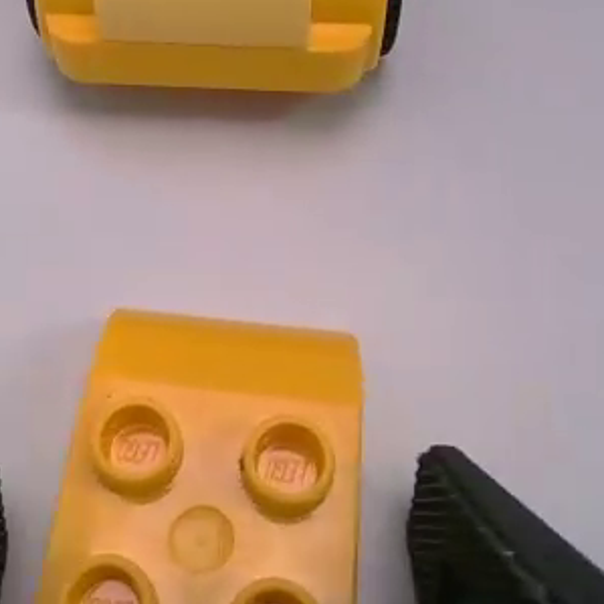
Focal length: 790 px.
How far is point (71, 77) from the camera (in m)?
0.13
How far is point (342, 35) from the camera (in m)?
0.12
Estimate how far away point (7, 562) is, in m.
0.10
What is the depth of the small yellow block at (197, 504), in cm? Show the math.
Actual span ≈ 3.1 cm
Edges: (60, 499), (358, 510)
Span in the image = √((358 − 60)² + (510 − 499)²) = 298 px
Distance = focal length × actual span / span in the image = 790 × 3.1 / 298 = 8.2 cm
